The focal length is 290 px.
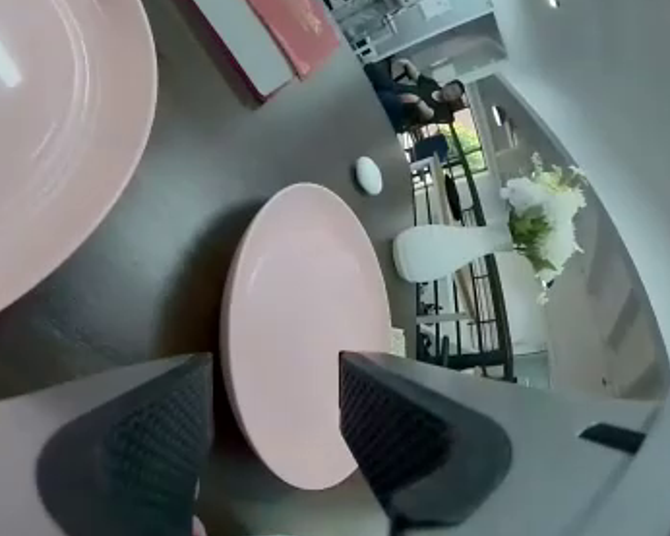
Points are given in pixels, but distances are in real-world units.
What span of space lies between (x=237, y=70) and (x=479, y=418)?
10.84 inches

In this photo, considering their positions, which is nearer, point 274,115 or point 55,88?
point 55,88

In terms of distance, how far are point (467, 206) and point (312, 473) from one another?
11.924 ft

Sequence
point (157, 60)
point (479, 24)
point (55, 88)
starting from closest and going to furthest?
point (55, 88), point (157, 60), point (479, 24)

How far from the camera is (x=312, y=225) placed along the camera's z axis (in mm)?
253

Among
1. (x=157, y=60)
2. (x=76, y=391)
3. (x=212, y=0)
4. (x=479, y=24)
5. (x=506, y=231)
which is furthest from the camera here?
(x=479, y=24)

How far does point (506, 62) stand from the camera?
12.461ft

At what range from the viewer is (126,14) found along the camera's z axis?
3.54 inches

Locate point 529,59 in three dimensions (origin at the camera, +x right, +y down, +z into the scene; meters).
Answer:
(3.301, -3.171, 3.648)

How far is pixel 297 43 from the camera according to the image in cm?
20.8

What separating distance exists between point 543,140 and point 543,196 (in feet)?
16.18

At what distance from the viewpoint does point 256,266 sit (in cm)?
19.0

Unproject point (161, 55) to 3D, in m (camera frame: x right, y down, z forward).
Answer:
(-0.112, -0.139, 0.139)

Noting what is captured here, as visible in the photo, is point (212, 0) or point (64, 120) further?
point (212, 0)

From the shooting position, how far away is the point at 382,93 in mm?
2325

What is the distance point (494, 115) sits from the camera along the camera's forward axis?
4253 millimetres

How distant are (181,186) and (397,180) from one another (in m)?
0.55

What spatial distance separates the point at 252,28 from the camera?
187 mm

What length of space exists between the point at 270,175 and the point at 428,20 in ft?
16.49

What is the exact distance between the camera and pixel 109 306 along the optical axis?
10.8cm

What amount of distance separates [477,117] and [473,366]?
4.13 meters

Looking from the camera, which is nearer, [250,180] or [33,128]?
[33,128]

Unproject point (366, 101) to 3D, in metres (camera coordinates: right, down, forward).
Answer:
(0.077, -0.351, 0.565)
